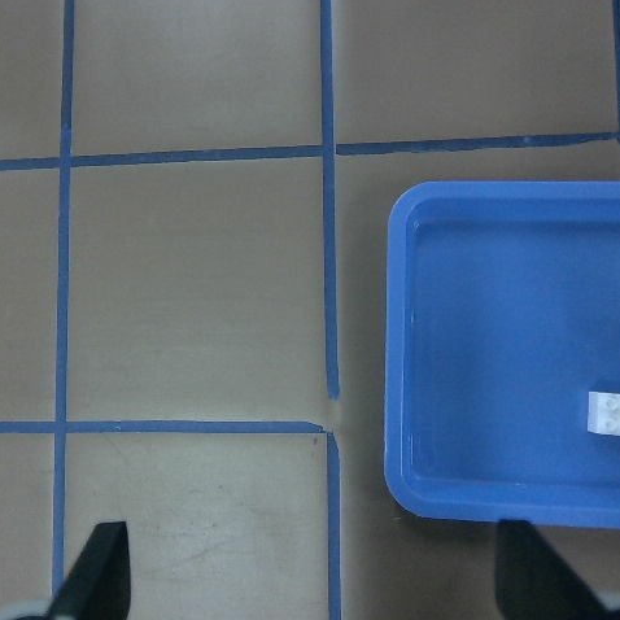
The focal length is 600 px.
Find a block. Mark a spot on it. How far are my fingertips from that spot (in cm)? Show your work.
Where the fingertips would meet: pixel (315, 526), depth ≈ 16.0 cm
Block: pixel (612, 411), depth ≈ 46.4 cm
Ahead = object depth − fingertip depth = 46.4 − 16.0 = 30.4 cm
Right of the fingertips ≈ 25.3 cm
Down from the fingertips ≈ 2.2 cm
Total distance = √(ahead² + right² + down²) = √(30.4² + 25.3² + 2.2²) = 39.6 cm
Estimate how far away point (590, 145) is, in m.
0.50
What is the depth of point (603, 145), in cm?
50.2
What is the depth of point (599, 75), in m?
0.51
